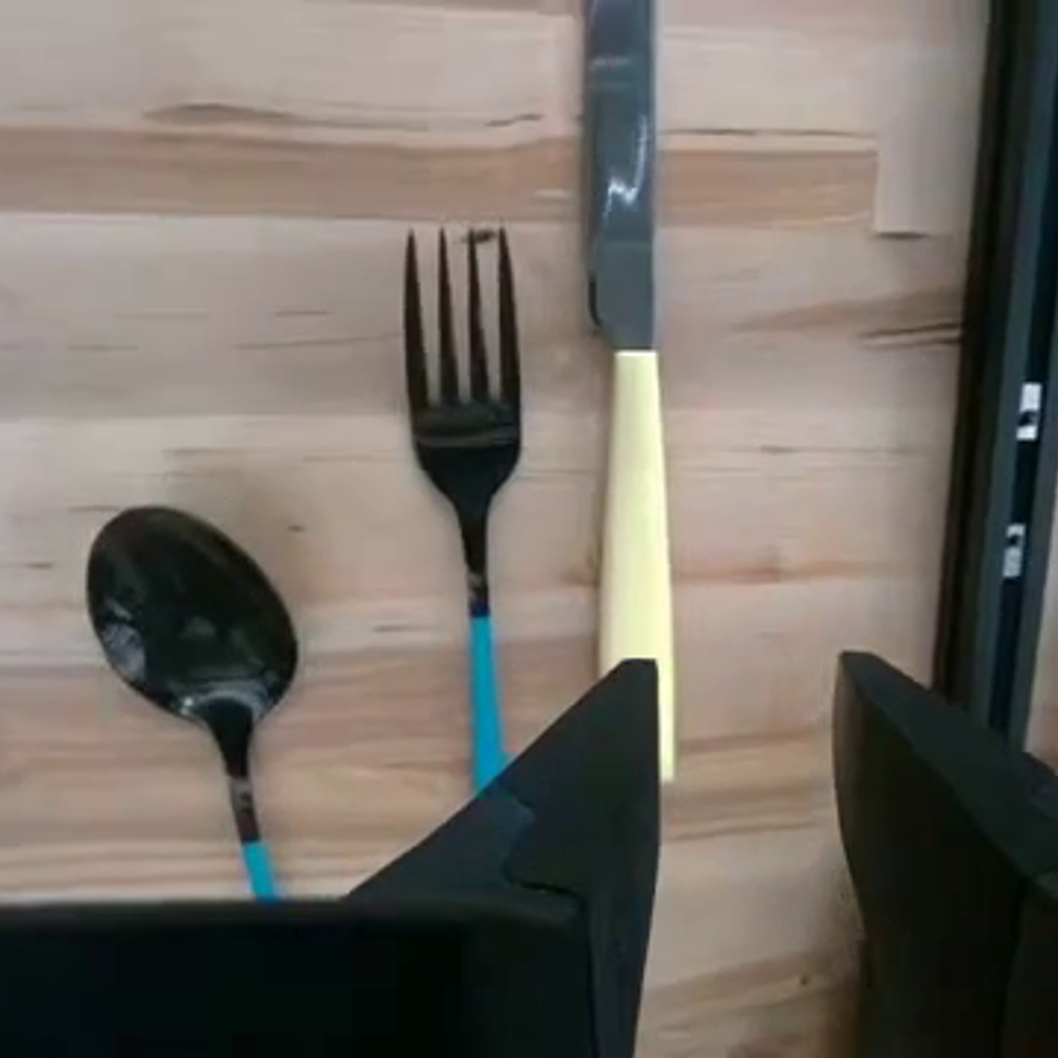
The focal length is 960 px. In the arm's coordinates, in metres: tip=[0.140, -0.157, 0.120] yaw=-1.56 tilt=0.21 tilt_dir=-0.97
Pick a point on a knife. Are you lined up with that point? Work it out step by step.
Knife: pixel (627, 524)
Where the gripper would land: (607, 485)
Error right in the picture ≈ 0.005 m
Error up in the picture ≈ -0.010 m
Picture right, in the arm's axes = (cos(yaw), sin(yaw)) = (cos(-1.56), sin(-1.56)) = (0.011, -1.000)
Picture up, in the arm's axes = (-sin(yaw), cos(yaw)) = (1.000, 0.011)
Move = error right × picture right + error up × picture up = 0.005 × (0.011, -1.000) + (-0.010) × (1.000, 0.011) = (-0.010, -0.005) m
Goal = tip + move = (0.140, -0.157) + (-0.010, -0.005) = (0.130, -0.162) m
Distance to move = √((-0.010)² + (-0.005)²) = 0.011 m
Lined up (within 0.02 m)? 0.011 < 0.02, so yes
